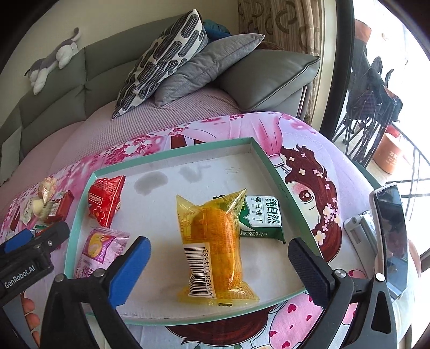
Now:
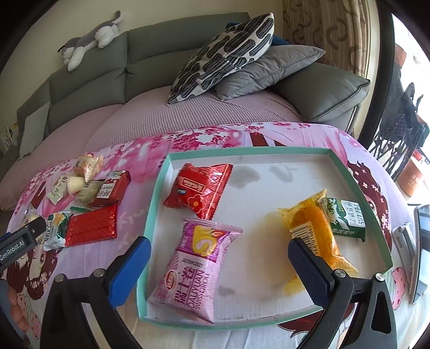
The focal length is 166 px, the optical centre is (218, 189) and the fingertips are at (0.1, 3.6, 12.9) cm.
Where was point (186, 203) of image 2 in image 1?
[93, 214]
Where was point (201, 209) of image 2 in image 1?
[101, 219]
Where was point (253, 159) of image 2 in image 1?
[164, 163]
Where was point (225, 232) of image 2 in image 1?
[111, 237]
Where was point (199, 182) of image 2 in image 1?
[98, 196]
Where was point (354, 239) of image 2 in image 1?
[273, 240]
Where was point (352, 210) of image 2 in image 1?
[261, 206]
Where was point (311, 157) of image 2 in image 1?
[230, 150]
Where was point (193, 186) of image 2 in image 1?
[95, 199]
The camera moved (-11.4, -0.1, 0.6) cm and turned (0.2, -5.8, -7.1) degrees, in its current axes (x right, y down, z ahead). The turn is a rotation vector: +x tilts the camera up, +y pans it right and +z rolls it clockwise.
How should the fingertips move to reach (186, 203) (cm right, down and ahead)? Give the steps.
Same point in image 1: (93, 214)
Lens distortion: too large to triangulate
Depth: about 18.0 cm
Right of the camera = (x - centre x) * depth / focal length = (186 - 218) * 18.0 / 166 = -3.5 cm
Down from the camera = (y - centre y) * depth / focal length = (203 - 189) * 18.0 / 166 = 1.5 cm
Offset = (right, down, depth) - fingertips = (-3.5, 1.5, 18.0) - (0.1, 3.6, 12.9) = (-3.6, -2.1, 5.1) cm
Between the fingers? no
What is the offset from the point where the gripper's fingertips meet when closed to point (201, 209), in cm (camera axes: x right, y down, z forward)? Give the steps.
Same point in image 1: (101, 219)
Lens distortion: too large to triangulate
Depth: about 17.7 cm
Right of the camera = (x - centre x) * depth / focal length = (201 - 218) * 17.7 / 166 = -1.8 cm
Down from the camera = (y - centre y) * depth / focal length = (209 - 189) * 17.7 / 166 = 2.1 cm
Offset = (right, down, depth) - fingertips = (-1.8, 2.1, 17.7) - (0.1, 3.6, 12.9) = (-1.9, -1.5, 4.8) cm
Between the fingers? no
